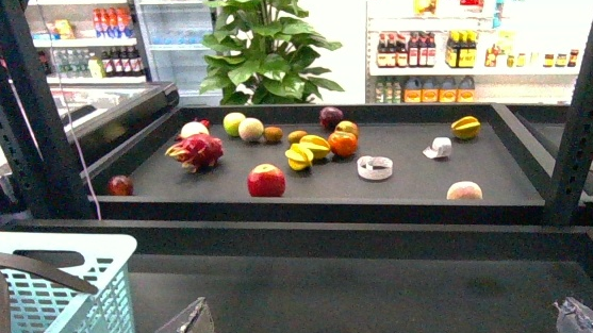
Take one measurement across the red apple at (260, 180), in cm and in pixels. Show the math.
Actual size ≈ 9.1 cm
Endpoints: (247, 180), (284, 180)
Size in the image = 284 - 247 = 37 px
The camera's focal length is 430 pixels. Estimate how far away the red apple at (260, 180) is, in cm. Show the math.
Distance = focal length * actual size / size in the image = 430 * 9.1 / 37 = 105.8 cm
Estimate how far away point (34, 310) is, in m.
0.615
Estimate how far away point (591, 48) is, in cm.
67.0
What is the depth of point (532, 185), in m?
1.097
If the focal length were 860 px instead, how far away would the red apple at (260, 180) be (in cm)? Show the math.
Distance = focal length * actual size / size in the image = 860 * 9.1 / 37 = 211.5 cm
